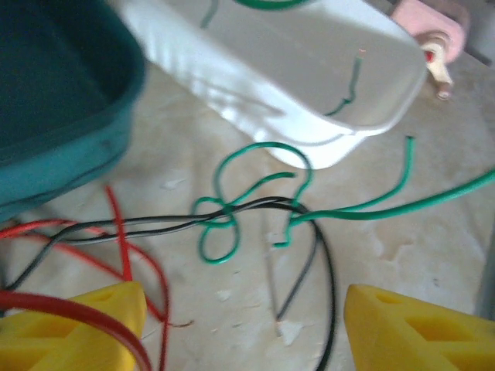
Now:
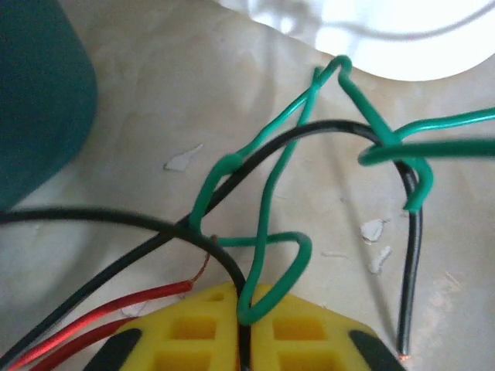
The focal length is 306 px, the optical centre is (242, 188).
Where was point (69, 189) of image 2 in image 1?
[103, 187]
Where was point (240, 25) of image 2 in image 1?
[215, 116]
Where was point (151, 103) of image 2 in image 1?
[158, 148]
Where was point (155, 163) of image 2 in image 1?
[157, 182]
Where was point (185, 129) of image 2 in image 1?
[177, 167]
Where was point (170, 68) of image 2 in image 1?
[172, 131]
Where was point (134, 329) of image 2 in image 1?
on the gripper
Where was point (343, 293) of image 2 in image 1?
[250, 265]
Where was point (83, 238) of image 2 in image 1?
[109, 216]
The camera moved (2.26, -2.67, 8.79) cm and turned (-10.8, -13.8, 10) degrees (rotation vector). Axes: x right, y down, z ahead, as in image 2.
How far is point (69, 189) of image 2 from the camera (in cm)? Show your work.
Same point in image 1: (103, 187)
Lens distortion: small
With the camera's turn undone = (103, 187) rotated by (10.8, 13.8, -10) degrees = (180, 148)
Shift in x = 180 - 69 = 111 px
Pixels from centre = 180 - 242 = -62 px
Depth = (focal length * move right - pixels from centre * move ahead) / shift = (306 * 2.26 - (-62) * 8.79) / 111 = (691.56 - (-544.98)) / 111 = 1236.54 / 111 = 11.1 cm
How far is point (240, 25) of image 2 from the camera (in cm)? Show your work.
Same point in image 1: (215, 116)
Lens distortion: small
With the camera's turn undone = (215, 116) rotated by (10.8, 13.8, -10) degrees = (271, 51)
Shift in x = 271 - 240 = 31 px
Pixels from centre = 271 - 242 = 29 px
Depth = (focal length * move right - pixels from centre * move ahead) / shift = (306 * 2.26 - 29 * 8.79) / 31 = (691.56 - 254.91) / 31 = 436.65 / 31 = 14.1 cm
